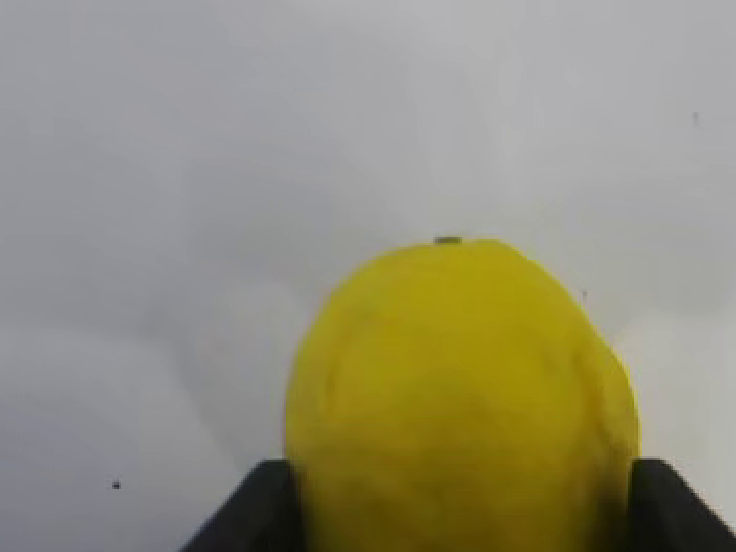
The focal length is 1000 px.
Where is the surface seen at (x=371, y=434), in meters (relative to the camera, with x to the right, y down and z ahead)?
(0.000, 0.016, 0.103)

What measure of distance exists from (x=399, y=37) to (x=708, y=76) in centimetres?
5.0

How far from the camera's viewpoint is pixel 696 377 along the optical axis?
15.6cm

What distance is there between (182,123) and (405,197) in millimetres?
40

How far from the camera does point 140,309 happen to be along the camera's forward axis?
175 mm

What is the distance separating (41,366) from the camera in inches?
7.07

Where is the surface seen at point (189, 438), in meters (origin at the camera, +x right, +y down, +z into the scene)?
(-0.030, 0.028, 0.174)

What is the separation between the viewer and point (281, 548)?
0.103 m

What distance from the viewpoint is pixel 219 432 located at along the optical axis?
17.3 centimetres

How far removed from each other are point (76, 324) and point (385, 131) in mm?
63

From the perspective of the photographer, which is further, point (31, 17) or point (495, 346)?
point (31, 17)

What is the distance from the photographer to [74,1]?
178mm

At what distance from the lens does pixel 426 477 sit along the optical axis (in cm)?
10.1

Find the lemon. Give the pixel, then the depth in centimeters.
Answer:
[463, 499], 10.0 centimeters

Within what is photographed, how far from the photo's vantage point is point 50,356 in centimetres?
17.9

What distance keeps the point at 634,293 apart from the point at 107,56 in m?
0.097

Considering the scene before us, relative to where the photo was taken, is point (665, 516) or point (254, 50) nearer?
point (665, 516)
